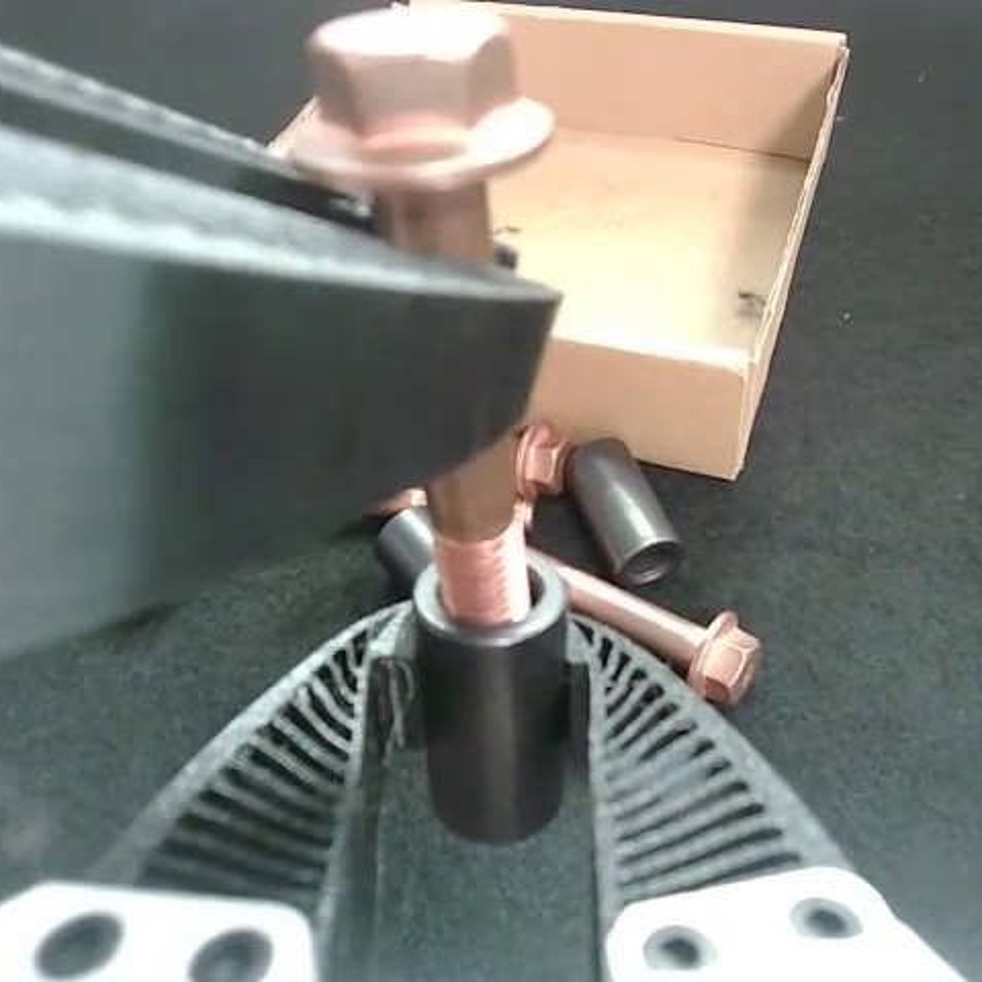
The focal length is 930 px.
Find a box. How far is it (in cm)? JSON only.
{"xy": [659, 213], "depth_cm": 31.9}
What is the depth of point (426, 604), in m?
0.112
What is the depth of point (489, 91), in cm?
7.5
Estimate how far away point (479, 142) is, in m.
0.075
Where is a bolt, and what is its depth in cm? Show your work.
Location: (541, 449)
Endpoints: (534, 496), (549, 424)
Apparent size = sqrt((549 - 534)^2 + (496 - 424)^2) = 74 px
Physical size ≈ 1.9 cm
Depth = focal length * physical size / apparent size = 930 * 1.9 / 74 = 23.9 cm
